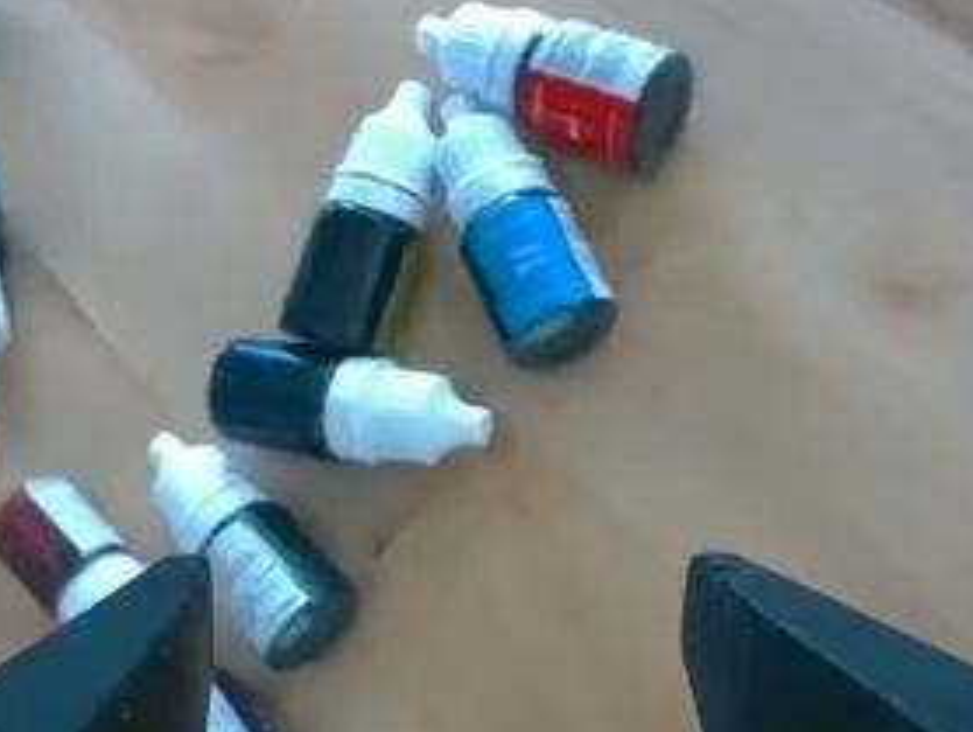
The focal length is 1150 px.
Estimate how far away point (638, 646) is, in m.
0.17
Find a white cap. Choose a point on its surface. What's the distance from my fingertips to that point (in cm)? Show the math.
Where the fingertips would meet: pixel (478, 622), depth ≈ 10.9 cm
White cap: pixel (397, 415), depth ≈ 18.3 cm
Forward = object depth - fingertip depth = 18.3 - 10.9 = 7.4 cm
Right of the fingertips ≈ -0.6 cm
Down from the fingertips ≈ -2.1 cm
Distance = √(forward² + right² + down²) = √(7.4² + (-0.6)² + (-2.1)²) = 7.7 cm
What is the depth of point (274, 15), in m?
0.23
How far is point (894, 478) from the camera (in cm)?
16.2
